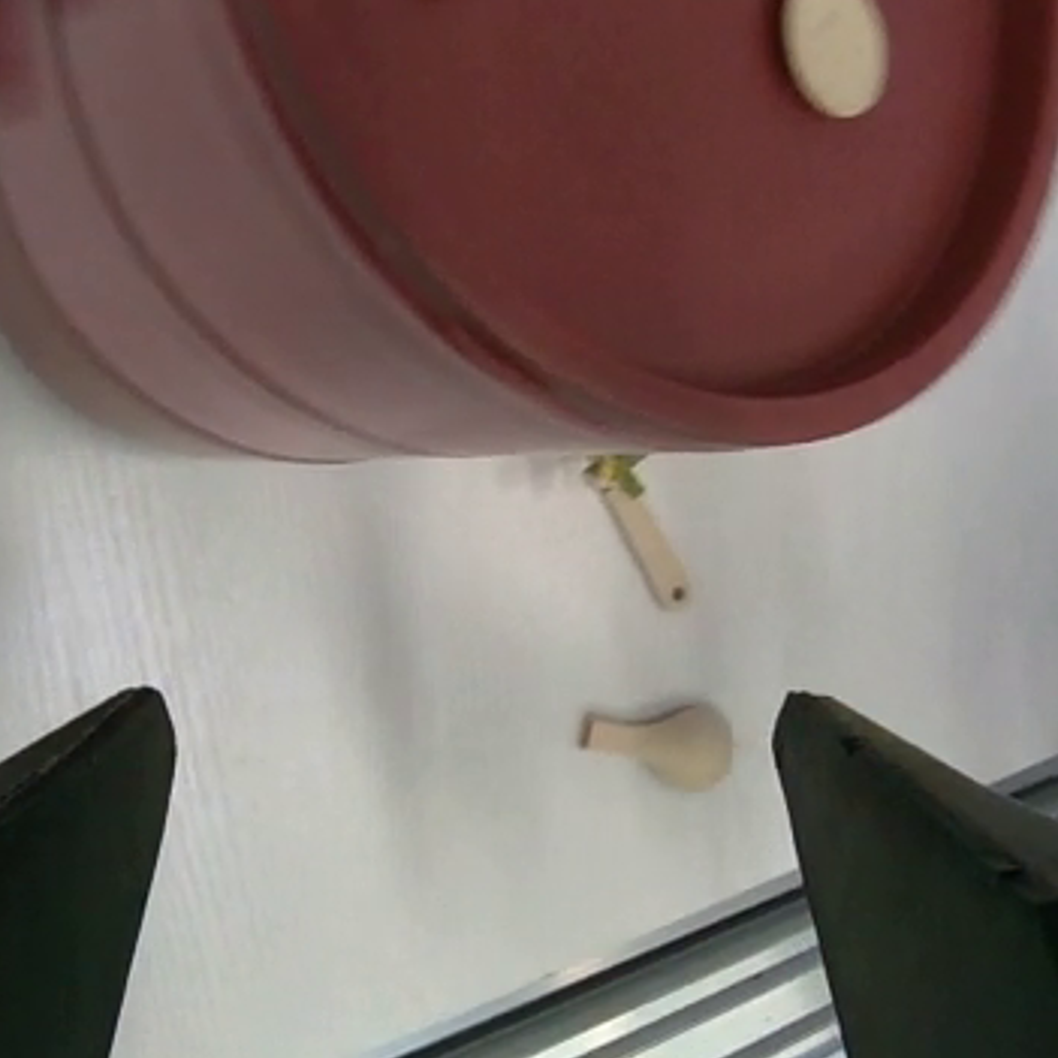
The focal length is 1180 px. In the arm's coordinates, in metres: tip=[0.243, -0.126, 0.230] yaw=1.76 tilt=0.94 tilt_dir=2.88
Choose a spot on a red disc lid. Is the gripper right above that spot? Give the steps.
Red disc lid: pixel (727, 197)
Where the gripper would land: (88, 591)
Error right in the picture ≈ 0.037 m
Error up in the picture ≈ 0.068 m
Picture right, in the arm's axes = (cos(yaw), sin(yaw)) = (cos(1.76), sin(1.76)) = (-0.188, 0.982)
Picture up, in the arm's axes = (-sin(yaw), cos(yaw)) = (-0.982, -0.188)
Move = error right × picture right + error up × picture up = 0.037 × (-0.188, 0.982) + 0.068 × (-0.982, -0.188) = (-0.074, 0.024) m
Goal = tip + move = (0.243, -0.126) + (-0.074, 0.024) = (0.169, -0.102) m
Distance to move = √((-0.074)² + 0.024²) = 0.078 m
Lined up (within 0.02 m)? 0.078 ≥ 0.02, so no
